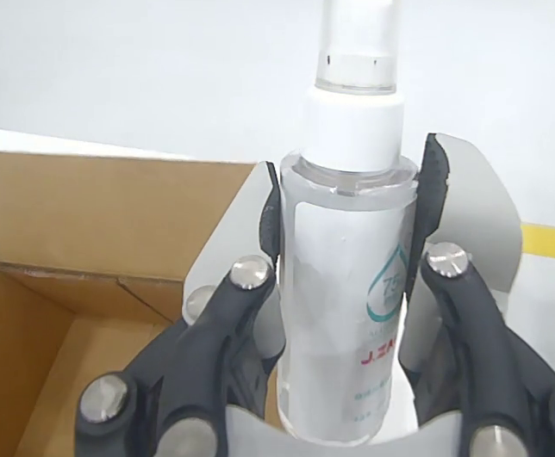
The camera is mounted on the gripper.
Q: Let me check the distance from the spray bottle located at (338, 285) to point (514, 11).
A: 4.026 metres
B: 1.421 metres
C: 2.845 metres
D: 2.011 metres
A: D
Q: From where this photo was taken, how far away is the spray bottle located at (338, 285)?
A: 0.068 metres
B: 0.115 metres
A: B
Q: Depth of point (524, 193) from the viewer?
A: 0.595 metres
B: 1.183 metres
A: B
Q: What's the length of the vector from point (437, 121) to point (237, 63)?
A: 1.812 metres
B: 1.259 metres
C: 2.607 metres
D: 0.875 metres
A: D
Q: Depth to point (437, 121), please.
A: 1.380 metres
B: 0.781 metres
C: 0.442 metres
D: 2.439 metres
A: A
